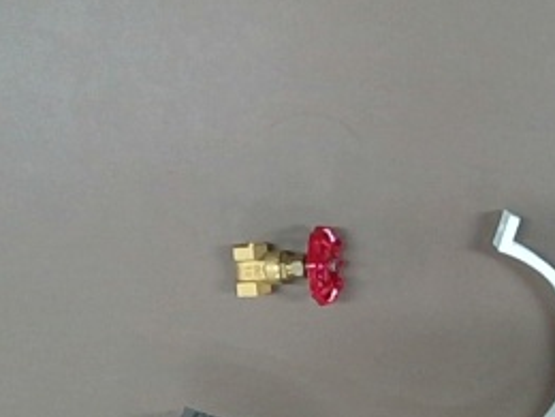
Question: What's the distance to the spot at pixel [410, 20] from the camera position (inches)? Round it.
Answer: 22

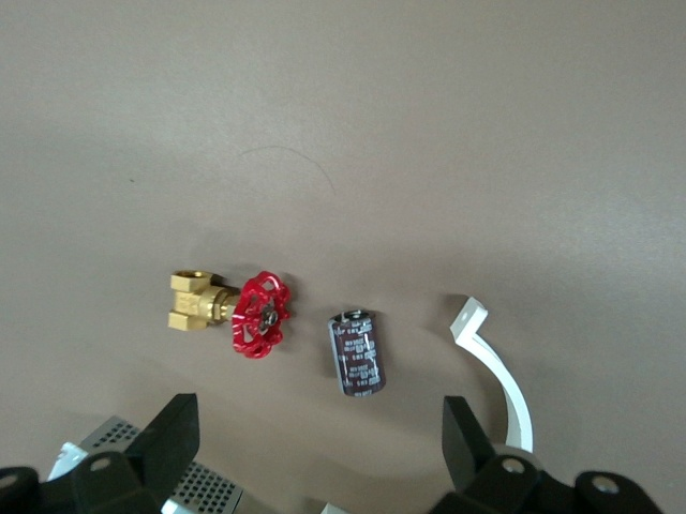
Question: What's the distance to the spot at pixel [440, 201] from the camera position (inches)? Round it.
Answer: 10

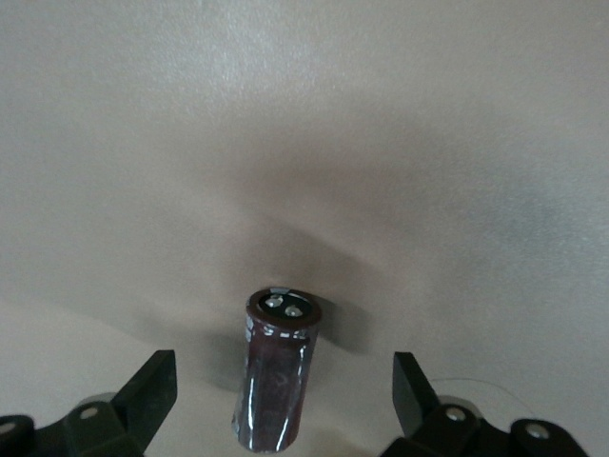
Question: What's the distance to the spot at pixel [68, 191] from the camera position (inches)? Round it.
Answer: 6

